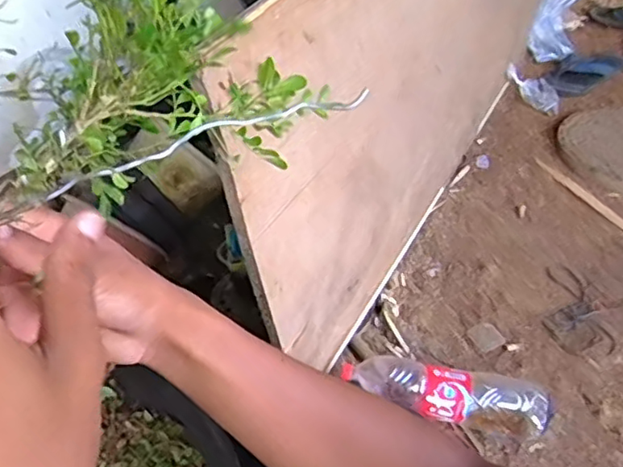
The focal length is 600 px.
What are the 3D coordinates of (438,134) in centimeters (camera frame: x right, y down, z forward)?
(24.8, -19.4, 116.8)

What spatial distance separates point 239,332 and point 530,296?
33.23 inches

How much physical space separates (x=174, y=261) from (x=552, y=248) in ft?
2.417

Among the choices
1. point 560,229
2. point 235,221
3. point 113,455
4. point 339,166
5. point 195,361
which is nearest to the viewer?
point 195,361

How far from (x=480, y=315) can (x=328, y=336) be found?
1.025 ft

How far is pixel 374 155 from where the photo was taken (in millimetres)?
917

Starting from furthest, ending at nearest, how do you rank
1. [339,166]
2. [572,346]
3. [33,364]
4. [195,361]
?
[572,346]
[339,166]
[195,361]
[33,364]

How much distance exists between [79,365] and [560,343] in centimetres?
98.1

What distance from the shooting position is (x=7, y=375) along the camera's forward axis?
181 millimetres

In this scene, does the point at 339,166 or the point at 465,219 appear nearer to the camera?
the point at 339,166

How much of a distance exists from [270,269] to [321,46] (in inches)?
10.80

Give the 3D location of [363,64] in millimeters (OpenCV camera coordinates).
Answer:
(70, -228, 805)

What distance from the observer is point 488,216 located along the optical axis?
121.8cm

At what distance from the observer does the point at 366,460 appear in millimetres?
384

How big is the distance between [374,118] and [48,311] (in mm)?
732

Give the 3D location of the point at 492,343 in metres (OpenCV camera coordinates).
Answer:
(0.320, 0.195, 1.053)

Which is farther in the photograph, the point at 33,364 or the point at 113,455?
the point at 113,455

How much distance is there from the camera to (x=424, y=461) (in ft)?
1.265

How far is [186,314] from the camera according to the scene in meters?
0.360

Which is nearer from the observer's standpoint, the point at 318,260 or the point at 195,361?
the point at 195,361

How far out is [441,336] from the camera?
1073mm

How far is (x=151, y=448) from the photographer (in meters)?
0.440

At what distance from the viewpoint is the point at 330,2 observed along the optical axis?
702 millimetres
